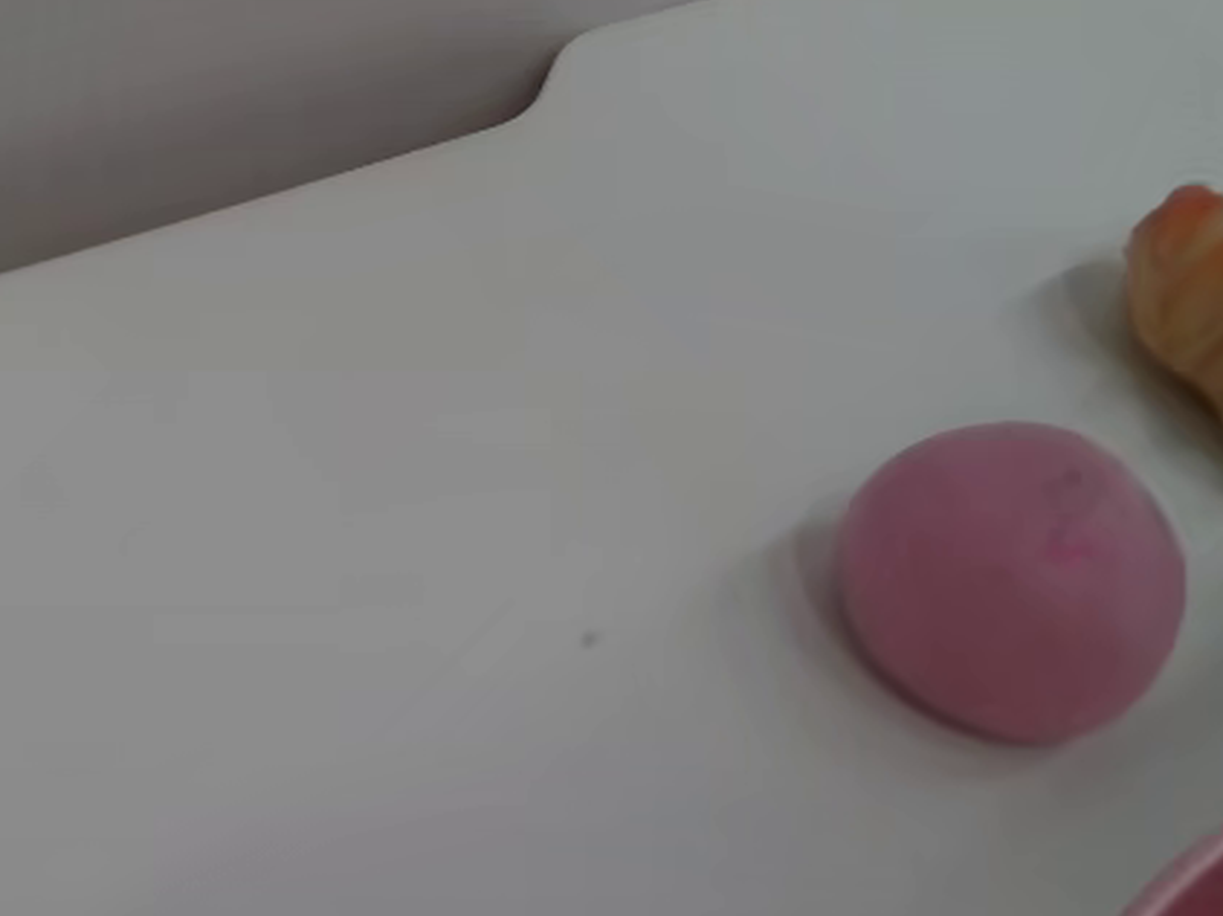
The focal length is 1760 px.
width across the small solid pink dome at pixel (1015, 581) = 64mm
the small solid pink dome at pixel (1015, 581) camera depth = 325mm
